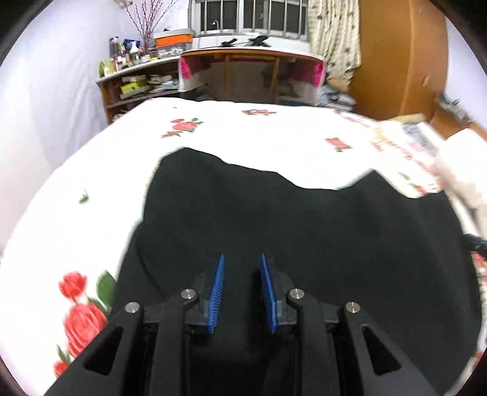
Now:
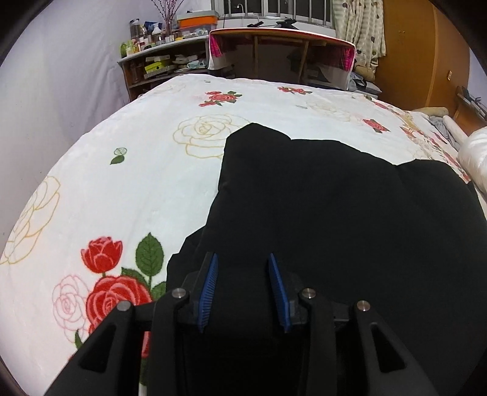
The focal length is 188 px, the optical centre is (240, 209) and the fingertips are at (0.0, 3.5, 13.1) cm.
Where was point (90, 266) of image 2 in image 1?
[65, 296]
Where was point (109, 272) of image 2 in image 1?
[79, 301]
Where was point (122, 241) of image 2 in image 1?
[87, 276]
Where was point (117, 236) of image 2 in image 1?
[83, 271]
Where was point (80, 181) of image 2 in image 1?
[52, 219]
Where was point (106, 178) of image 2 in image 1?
[74, 217]
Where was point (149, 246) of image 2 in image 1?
[105, 281]
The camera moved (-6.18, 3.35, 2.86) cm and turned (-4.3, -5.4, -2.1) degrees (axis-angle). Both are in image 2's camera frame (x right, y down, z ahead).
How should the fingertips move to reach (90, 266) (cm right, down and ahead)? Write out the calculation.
In image 1: (65, 296)
Lens distortion: too large to triangulate
Depth by eye ≈ 14.4 cm
Right of the camera ≈ -15.9 cm
Down from the camera ≈ 6.1 cm
Offset = (right, down, depth) − fingertips = (-15.9, 6.1, 14.4) − (0.0, 3.5, 13.1) = (-15.9, 2.6, 1.3) cm
Would the fingertips close on that exact spot? no
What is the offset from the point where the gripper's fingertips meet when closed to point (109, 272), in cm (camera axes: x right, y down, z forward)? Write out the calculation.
In image 1: (79, 301)
Lens distortion: too large to triangulate
Depth by eye ≈ 14.8 cm
Right of the camera ≈ -13.3 cm
Down from the camera ≈ 6.4 cm
Offset = (right, down, depth) − fingertips = (-13.3, 6.4, 14.8) − (0.0, 3.5, 13.1) = (-13.3, 2.9, 1.7) cm
Would the fingertips close on that exact spot? no
